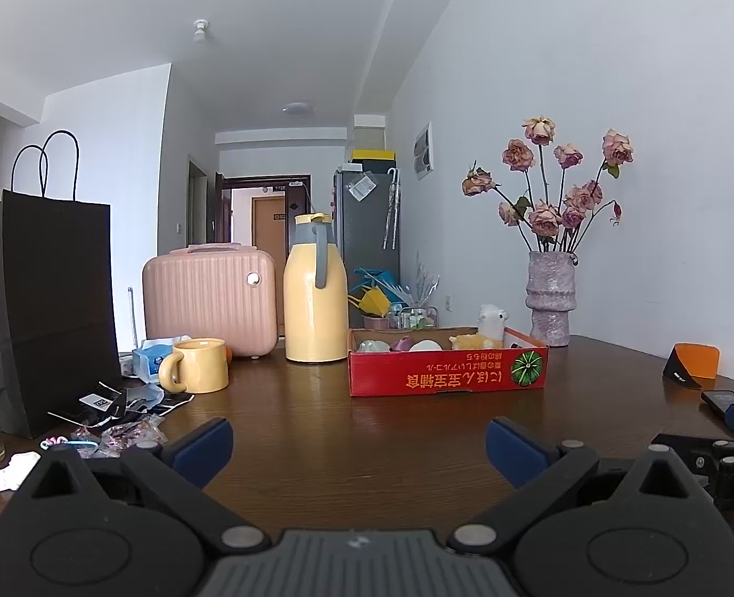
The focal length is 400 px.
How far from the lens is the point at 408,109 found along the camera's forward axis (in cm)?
302.9

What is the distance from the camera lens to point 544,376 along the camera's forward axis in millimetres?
609

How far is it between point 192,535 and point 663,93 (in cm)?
111.3

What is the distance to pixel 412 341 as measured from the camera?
784 millimetres

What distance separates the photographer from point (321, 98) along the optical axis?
372.8 cm

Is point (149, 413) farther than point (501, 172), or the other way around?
point (501, 172)

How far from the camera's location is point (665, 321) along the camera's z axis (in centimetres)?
76.0

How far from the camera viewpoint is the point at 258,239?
5231 mm

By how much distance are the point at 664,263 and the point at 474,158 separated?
1.282m

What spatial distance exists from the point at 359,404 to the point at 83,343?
17.45 inches

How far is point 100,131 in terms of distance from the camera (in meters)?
2.572

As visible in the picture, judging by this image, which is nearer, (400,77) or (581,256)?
(581,256)

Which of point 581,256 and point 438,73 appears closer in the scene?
point 581,256

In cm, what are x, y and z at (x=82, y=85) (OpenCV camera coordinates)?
(-249.8, -194.6, 249.1)

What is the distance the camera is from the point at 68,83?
241.7 centimetres

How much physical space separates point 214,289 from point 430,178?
82.20 inches

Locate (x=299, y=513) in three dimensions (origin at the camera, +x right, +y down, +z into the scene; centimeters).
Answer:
(-5.6, 17.7, 29.3)
